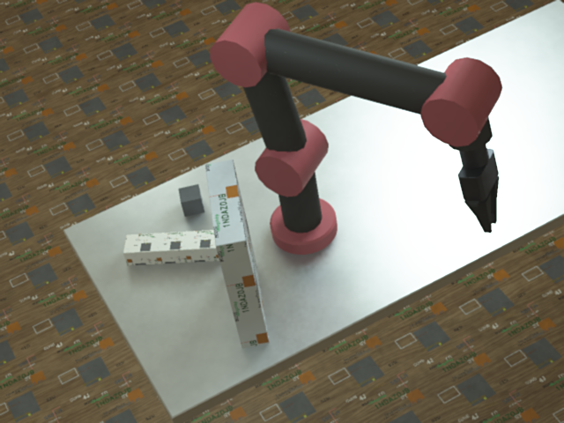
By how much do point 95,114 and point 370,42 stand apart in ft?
3.086

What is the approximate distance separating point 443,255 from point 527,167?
276 mm

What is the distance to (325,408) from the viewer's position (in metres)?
3.026

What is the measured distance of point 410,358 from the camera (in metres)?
3.098

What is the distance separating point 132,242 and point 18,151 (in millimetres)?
1671

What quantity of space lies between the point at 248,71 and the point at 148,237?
47.7 centimetres

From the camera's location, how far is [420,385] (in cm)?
303.6

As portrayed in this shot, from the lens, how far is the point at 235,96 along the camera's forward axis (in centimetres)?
389.8

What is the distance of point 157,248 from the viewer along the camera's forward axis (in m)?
2.282

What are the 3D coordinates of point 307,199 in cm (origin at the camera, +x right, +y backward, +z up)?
(4.6, -220.3, 2.2)

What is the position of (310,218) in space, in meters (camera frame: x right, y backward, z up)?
(0.054, -2.240, -0.012)

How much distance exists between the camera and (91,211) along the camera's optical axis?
362.3cm

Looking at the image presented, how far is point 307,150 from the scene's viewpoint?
2132 mm

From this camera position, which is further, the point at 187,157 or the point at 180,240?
the point at 187,157

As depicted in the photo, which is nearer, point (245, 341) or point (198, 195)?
point (245, 341)

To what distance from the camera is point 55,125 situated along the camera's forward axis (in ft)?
12.851

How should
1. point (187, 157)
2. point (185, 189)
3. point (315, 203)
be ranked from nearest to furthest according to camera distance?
point (315, 203) < point (185, 189) < point (187, 157)
